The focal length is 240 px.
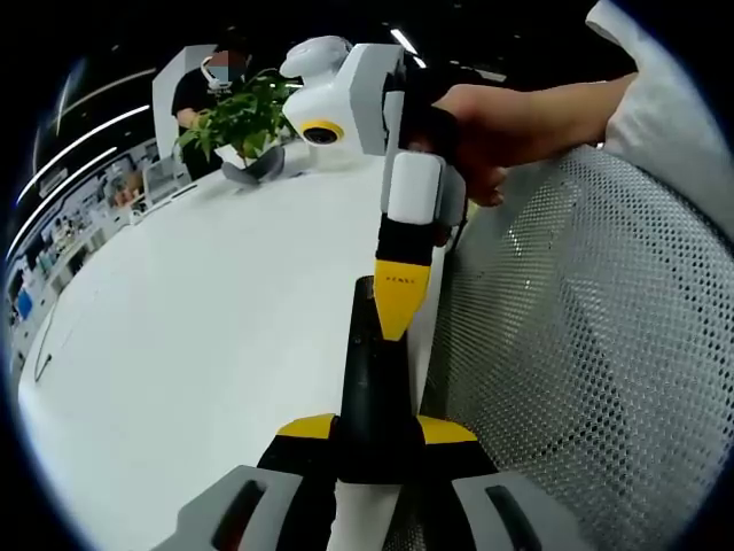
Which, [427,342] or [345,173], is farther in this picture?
[345,173]

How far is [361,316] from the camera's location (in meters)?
0.162

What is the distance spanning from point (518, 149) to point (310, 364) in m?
0.200

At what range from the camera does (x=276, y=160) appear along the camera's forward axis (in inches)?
20.06

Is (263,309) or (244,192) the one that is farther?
(244,192)

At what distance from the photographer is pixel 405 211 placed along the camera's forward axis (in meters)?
0.097

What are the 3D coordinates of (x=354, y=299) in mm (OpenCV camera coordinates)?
(-18, 2, 175)

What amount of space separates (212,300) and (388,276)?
0.635 feet

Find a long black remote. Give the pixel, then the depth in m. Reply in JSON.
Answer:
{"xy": [369, 396], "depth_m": 0.117}

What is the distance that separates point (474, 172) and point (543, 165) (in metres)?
0.071

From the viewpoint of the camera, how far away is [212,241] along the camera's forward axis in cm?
29.7

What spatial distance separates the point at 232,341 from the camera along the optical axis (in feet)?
0.546

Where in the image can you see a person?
(218, 69)

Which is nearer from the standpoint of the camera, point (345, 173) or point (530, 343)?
point (530, 343)

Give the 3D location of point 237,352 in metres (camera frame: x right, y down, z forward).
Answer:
(-0.107, 0.043, 0.158)

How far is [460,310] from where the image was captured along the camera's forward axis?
0.632ft

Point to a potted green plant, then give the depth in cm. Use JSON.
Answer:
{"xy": [235, 115], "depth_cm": 39.6}

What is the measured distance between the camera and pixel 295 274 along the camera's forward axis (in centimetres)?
22.7

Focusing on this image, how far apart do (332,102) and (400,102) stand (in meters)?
0.040

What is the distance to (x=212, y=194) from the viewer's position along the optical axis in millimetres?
522
